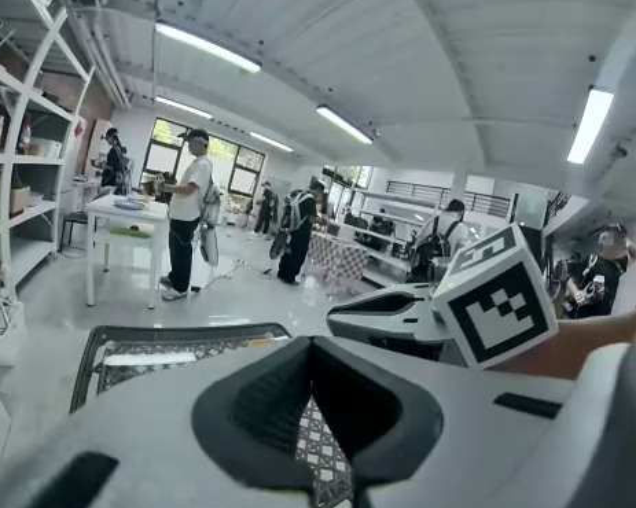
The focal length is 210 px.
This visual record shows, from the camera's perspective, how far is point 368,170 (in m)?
4.993

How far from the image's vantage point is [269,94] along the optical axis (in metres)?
2.888

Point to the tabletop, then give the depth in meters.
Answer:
[147,214], 1.227 meters

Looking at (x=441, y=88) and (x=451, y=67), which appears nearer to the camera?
(x=451, y=67)

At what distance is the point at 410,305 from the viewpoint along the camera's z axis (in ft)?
0.596

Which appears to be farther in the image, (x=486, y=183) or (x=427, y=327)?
(x=486, y=183)

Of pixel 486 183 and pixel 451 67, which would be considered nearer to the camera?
pixel 451 67

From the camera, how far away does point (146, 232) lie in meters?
1.334

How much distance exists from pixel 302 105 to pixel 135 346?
12.798ft

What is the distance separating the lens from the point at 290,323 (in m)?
2.044

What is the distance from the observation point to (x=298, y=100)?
115.93 inches

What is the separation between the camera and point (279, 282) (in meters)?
2.955

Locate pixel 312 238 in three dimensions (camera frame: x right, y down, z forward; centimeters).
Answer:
(-8.8, -25.5, 333.3)

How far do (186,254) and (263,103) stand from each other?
3.317 metres

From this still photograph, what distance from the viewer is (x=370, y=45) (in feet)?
4.865

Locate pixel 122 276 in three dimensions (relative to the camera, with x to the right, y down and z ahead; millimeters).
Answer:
(-1967, 274, 1620)

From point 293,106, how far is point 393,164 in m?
2.482

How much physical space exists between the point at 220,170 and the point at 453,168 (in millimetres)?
5232
